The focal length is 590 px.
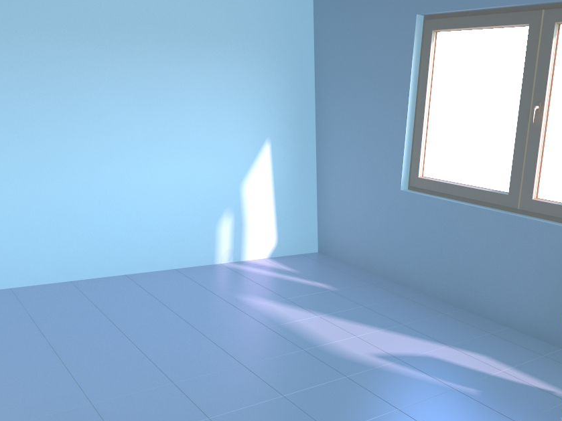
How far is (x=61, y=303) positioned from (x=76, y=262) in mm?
478

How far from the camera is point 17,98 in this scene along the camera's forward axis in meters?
3.78

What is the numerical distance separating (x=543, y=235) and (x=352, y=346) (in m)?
1.31

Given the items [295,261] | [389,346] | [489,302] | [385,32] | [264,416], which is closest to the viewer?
[264,416]

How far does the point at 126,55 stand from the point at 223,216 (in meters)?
1.42

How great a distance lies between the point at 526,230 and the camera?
142 inches

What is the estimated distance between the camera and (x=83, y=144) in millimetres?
4041

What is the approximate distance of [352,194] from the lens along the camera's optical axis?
4874 mm

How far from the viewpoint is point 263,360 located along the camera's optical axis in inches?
123

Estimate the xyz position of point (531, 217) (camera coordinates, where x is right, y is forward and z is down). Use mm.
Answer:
(1522, 3625, 44)

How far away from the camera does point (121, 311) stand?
3.67 metres

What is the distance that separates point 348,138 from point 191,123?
50.8 inches

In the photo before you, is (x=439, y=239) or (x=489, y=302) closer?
(x=489, y=302)

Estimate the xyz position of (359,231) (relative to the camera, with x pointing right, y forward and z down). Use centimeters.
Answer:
(64, 483, 17)

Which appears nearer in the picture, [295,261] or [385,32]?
[385,32]

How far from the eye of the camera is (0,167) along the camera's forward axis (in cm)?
378

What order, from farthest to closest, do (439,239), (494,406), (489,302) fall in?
(439,239) > (489,302) > (494,406)

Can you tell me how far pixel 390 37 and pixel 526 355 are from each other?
2.41 meters

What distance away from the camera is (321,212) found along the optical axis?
5.21m

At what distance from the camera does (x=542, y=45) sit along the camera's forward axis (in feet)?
11.5

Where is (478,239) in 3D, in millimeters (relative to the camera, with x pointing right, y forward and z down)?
(1292, 3904, 192)

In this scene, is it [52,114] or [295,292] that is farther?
[295,292]

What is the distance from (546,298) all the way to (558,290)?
0.10m
